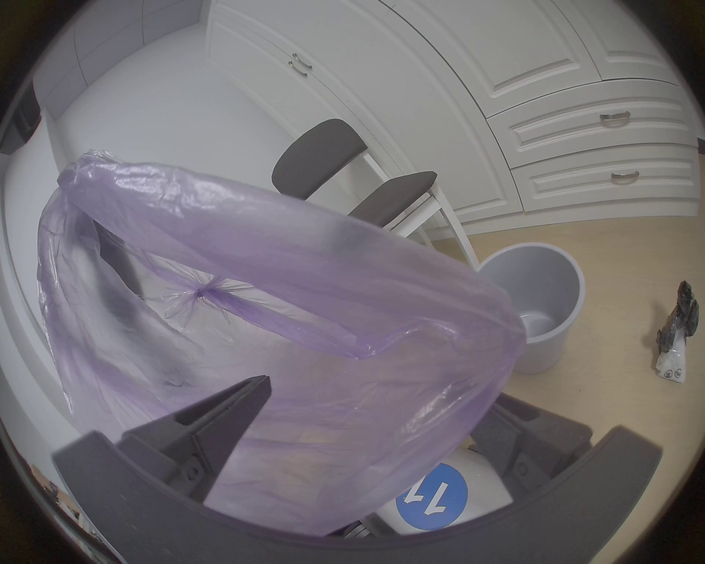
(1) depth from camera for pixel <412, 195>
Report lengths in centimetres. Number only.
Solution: 40.9
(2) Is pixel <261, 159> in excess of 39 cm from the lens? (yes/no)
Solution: yes
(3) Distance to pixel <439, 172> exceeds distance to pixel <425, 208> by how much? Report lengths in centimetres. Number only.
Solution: 19.9
